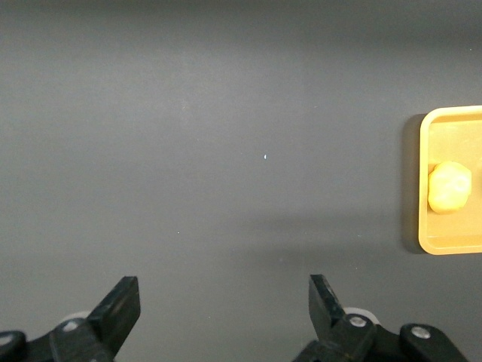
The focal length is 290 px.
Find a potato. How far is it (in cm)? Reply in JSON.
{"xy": [449, 187], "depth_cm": 49.6}
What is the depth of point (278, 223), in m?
0.556
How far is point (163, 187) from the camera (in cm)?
54.9
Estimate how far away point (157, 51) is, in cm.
51.7
